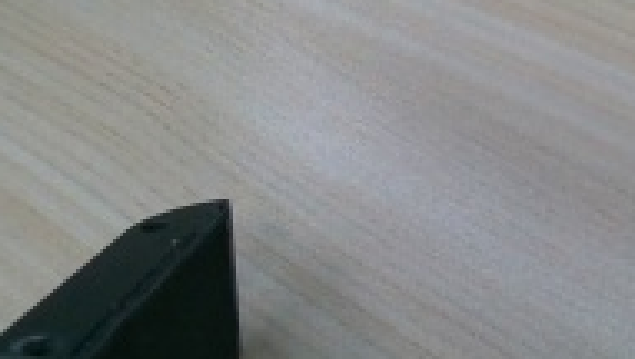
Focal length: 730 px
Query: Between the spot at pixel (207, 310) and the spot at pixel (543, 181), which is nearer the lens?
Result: the spot at pixel (207, 310)
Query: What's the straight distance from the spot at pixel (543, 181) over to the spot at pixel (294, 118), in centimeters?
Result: 4 centimeters
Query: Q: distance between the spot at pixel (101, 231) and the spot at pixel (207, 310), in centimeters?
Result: 5 centimeters
